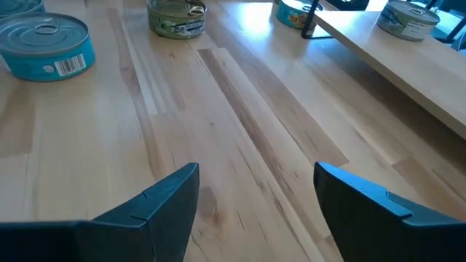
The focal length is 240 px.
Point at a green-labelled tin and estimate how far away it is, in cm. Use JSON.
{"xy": [177, 18], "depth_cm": 32.2}
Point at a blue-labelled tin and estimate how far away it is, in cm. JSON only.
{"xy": [47, 44], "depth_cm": 23.3}
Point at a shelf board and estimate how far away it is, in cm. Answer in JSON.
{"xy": [393, 58], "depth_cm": 32.7}
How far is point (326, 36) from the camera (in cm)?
44.0
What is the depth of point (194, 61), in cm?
31.3
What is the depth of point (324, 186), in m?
0.10
